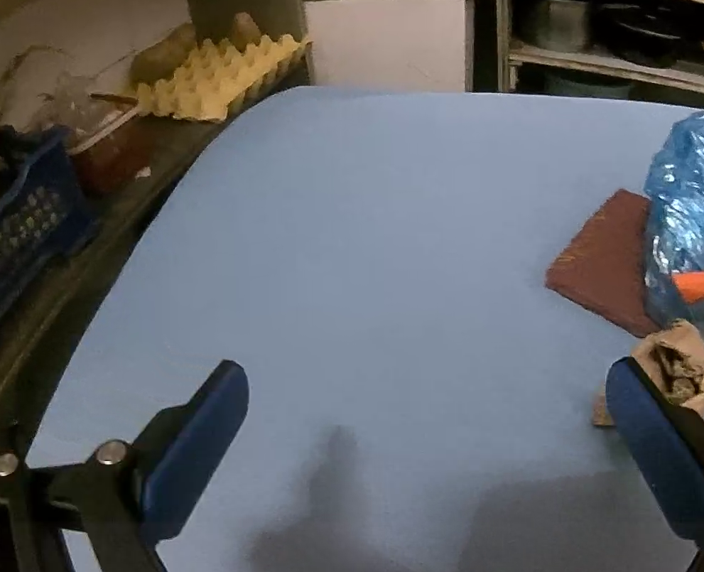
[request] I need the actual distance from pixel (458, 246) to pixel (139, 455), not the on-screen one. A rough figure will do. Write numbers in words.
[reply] Nineteen centimetres
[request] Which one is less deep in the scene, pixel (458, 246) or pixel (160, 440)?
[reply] Pixel (160, 440)
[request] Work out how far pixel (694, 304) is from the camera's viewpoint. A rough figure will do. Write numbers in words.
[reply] Thirteen centimetres
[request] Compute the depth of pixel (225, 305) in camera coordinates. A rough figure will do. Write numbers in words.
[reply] Twenty-three centimetres
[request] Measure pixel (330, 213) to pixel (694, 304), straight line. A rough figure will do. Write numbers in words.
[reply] Twenty centimetres
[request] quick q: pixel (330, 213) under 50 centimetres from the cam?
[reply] Yes
